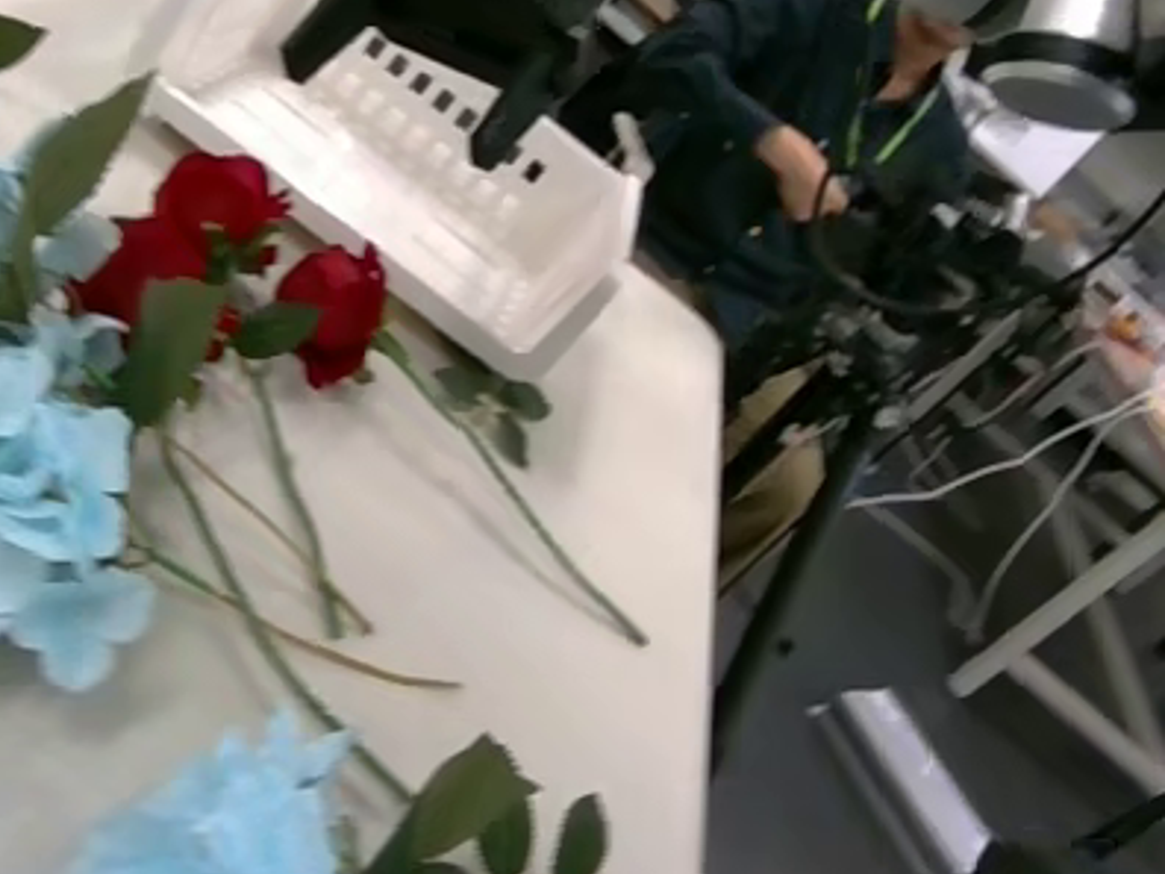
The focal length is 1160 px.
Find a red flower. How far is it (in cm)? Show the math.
Pixel: (354, 298)
Edge pixels: (318, 251), (361, 367)
Apparent size = sqrt((361 - 318)^2 + (367 - 251)^2) = 124 px
Physical size ≈ 7.6 cm
Depth = focal length * physical size / apparent size = 1160 * 7.6 / 124 = 71.1 cm
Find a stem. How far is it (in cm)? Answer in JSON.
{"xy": [386, 345], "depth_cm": 77.1}
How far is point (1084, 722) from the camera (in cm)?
280.3
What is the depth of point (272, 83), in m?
0.981
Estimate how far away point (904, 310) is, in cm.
119.6
